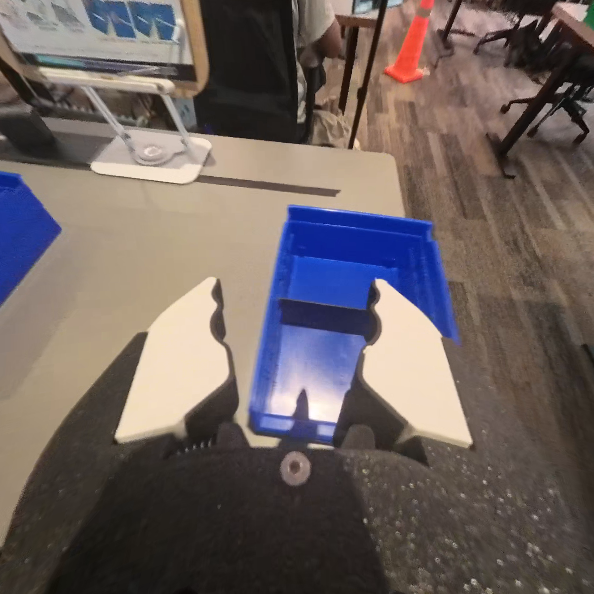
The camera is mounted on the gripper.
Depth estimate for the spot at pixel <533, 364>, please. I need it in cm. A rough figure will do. 114 cm
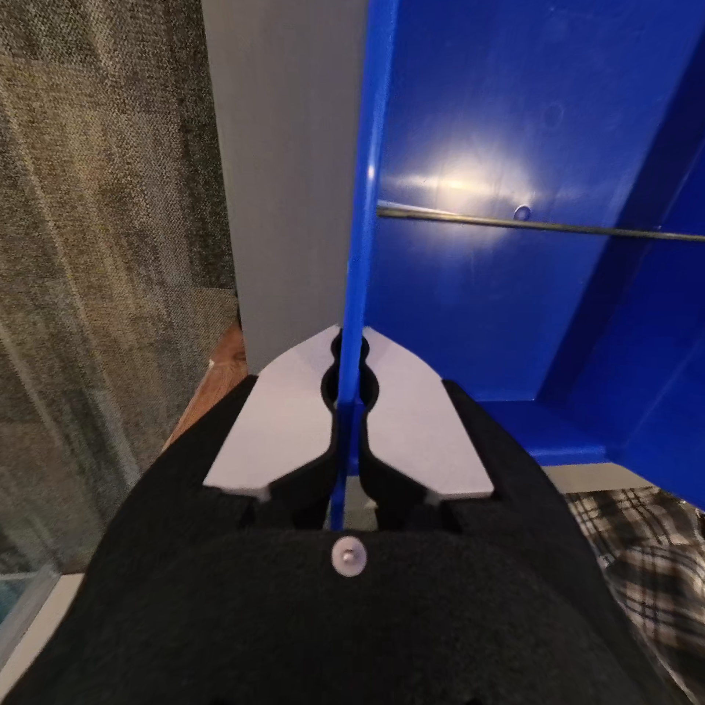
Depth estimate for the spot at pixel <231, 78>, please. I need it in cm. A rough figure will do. 13 cm
